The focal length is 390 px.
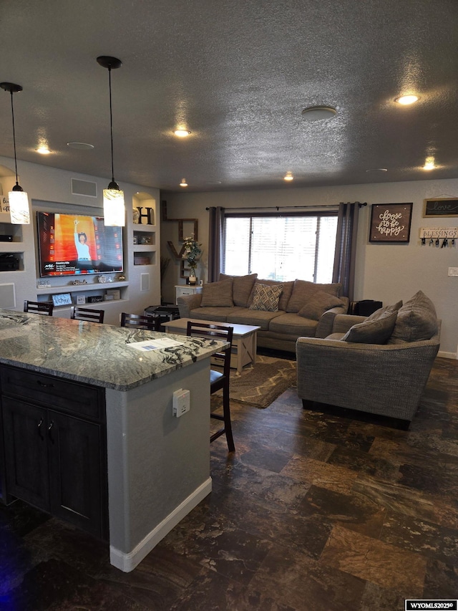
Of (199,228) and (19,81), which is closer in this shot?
(19,81)

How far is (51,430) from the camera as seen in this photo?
1.96 meters

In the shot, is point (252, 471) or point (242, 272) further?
point (242, 272)

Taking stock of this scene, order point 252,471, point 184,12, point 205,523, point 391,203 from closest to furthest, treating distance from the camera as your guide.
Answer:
point 184,12 → point 205,523 → point 252,471 → point 391,203

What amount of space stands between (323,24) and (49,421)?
227 centimetres

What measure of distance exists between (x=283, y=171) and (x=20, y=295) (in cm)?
385

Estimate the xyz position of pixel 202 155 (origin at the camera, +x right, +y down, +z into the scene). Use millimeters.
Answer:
(-303, -1691, 4398)

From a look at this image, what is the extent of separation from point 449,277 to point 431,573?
4641 mm

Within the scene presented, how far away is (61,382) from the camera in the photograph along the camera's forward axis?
1.87m

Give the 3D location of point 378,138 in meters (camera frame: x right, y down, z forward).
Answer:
(1.35, -1.51, 3.53)

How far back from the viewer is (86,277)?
6.35 metres

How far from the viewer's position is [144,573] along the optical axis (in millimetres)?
1826

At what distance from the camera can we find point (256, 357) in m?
5.46

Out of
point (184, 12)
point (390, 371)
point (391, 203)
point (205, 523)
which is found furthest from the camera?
point (391, 203)

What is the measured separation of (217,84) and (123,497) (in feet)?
7.75

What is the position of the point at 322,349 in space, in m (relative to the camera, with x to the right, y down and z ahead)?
(0.84, 0.40, 3.52)

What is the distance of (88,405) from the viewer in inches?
71.2

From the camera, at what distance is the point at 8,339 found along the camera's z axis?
2434mm

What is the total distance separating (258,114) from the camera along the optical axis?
9.70 feet

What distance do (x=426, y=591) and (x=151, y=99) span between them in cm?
319

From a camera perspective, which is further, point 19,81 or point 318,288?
point 318,288

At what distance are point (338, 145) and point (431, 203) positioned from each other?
2.57 meters

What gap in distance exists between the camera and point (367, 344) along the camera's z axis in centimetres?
342
